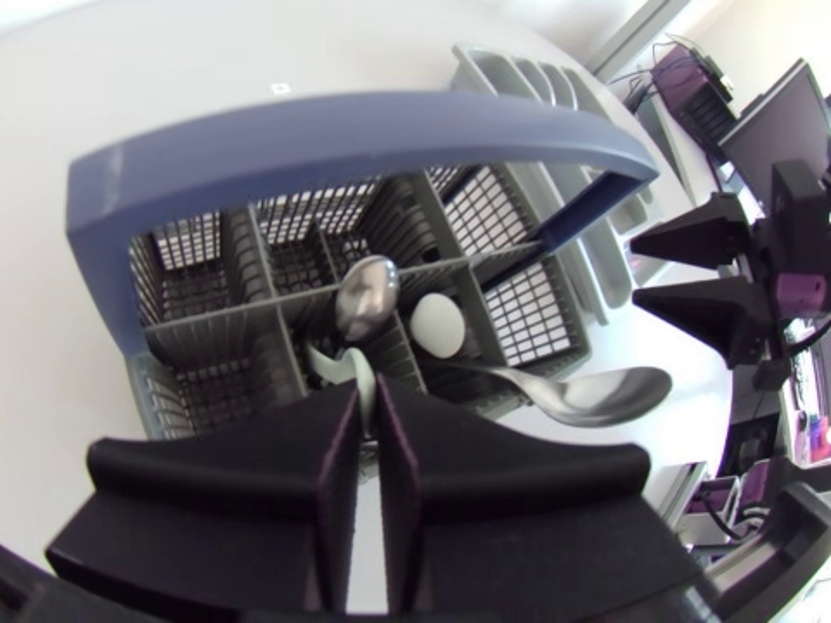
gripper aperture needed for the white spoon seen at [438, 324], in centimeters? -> 3 cm
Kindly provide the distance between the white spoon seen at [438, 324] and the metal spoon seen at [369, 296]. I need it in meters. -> 0.03 m
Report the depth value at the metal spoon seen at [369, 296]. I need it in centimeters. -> 16 cm
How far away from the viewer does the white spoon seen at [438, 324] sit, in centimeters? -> 17 cm
